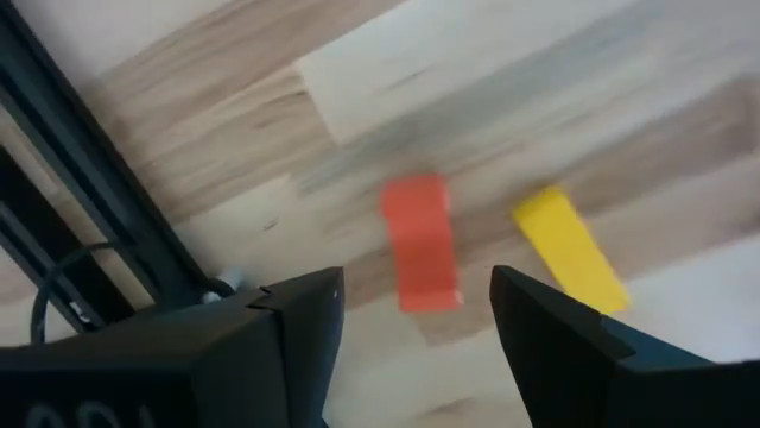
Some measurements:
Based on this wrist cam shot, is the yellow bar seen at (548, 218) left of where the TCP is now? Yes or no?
no
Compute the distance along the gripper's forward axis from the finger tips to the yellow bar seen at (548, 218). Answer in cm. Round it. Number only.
8
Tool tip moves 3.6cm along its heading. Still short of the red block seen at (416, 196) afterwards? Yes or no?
yes
